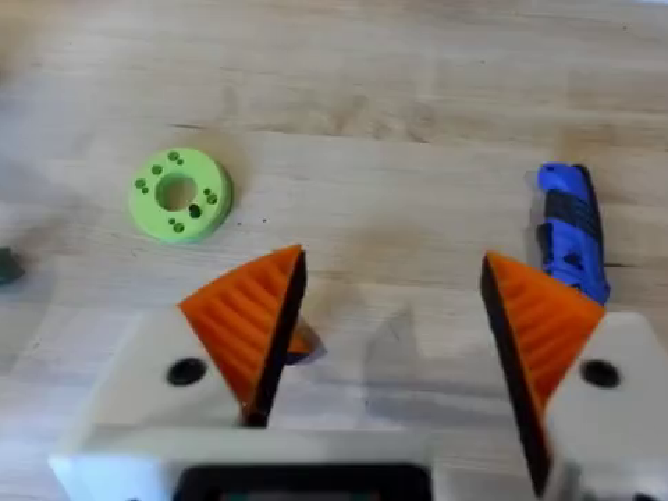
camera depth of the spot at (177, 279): 48.2 centimeters
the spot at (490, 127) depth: 47.7 centimeters
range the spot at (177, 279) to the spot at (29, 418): 17.0 centimeters
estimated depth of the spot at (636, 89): 46.8 centimeters
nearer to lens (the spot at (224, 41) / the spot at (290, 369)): the spot at (290, 369)
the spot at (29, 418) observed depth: 47.0 centimeters
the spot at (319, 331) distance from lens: 45.5 centimeters
